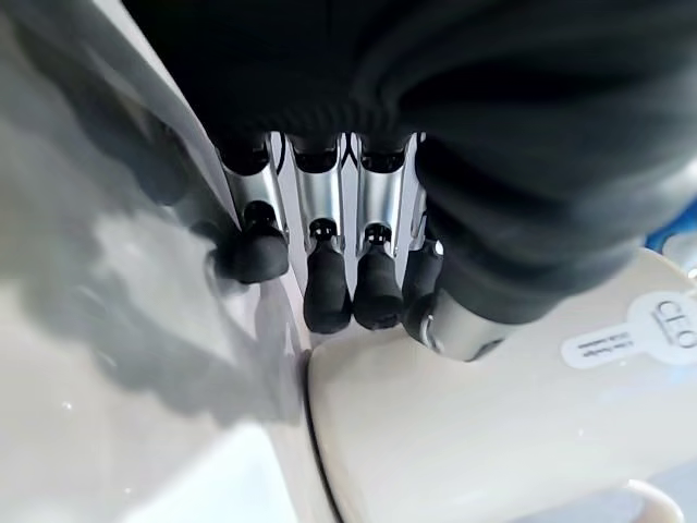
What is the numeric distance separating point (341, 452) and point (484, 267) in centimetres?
13.5

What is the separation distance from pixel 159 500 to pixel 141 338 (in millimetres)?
34

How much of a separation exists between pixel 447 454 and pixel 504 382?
0.146ft

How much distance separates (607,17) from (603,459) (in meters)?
0.184

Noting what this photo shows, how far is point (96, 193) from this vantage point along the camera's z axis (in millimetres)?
75

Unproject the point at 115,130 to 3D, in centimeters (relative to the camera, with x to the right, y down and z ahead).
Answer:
(-5.8, -3.6, 8.4)

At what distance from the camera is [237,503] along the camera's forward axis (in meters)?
0.096

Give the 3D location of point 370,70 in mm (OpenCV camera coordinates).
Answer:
(3, -37, 60)

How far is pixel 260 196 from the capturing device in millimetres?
118

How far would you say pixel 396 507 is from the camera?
16.2 cm

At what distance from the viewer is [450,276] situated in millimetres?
84

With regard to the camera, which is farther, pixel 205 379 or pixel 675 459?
pixel 675 459

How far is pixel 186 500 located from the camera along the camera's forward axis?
0.077m

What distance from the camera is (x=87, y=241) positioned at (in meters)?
0.070

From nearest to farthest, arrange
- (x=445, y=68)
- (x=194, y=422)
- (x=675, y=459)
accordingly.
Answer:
1. (x=445, y=68)
2. (x=194, y=422)
3. (x=675, y=459)

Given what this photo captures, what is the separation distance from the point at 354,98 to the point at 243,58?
0.071 ft

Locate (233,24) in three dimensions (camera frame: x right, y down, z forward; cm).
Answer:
(-2.0, -4.3, 5.8)

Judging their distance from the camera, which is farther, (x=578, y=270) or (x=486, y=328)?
(x=486, y=328)

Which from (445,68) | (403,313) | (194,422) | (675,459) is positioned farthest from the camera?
(675,459)

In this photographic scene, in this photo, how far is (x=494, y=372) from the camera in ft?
0.558

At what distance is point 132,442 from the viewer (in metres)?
0.069
